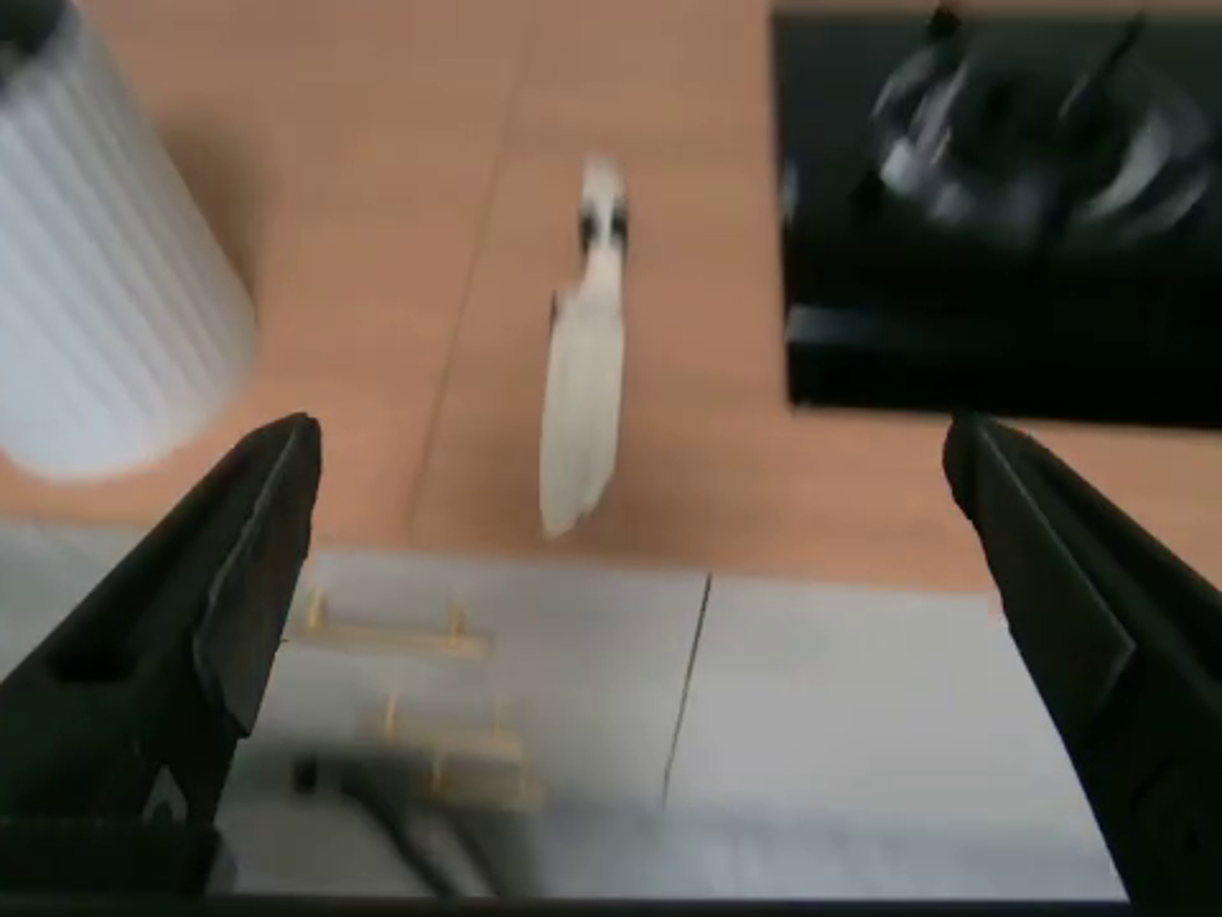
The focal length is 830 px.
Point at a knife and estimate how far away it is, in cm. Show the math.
Location: (589, 322)
Edges: (552, 345), (623, 351)
Apparent size = sqrt((623 - 552)^2 + (351 - 345)^2) = 71 px
Real size: about 3.8 cm
Depth = focal length * real size / apparent size = 830 * 3.8 / 71 = 44.4 cm
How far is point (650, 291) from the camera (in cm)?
47.8
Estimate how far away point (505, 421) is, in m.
0.439
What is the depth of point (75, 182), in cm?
34.2
